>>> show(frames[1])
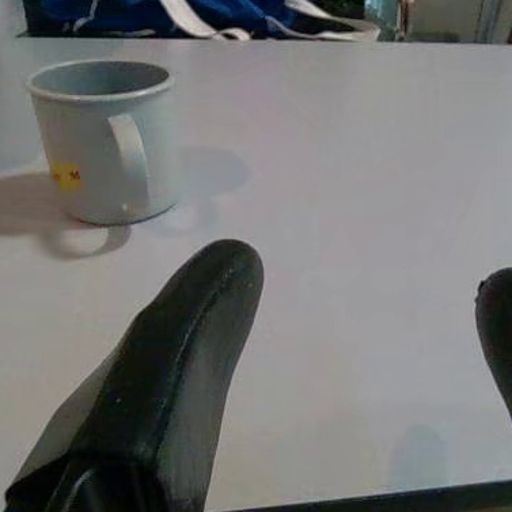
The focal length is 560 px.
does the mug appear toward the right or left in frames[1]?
Left.
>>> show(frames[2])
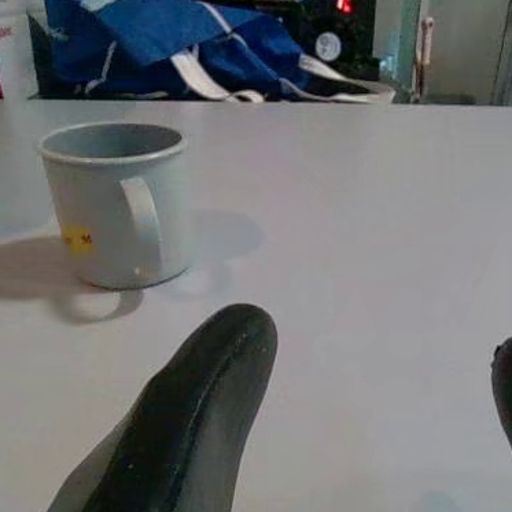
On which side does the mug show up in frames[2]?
Left.
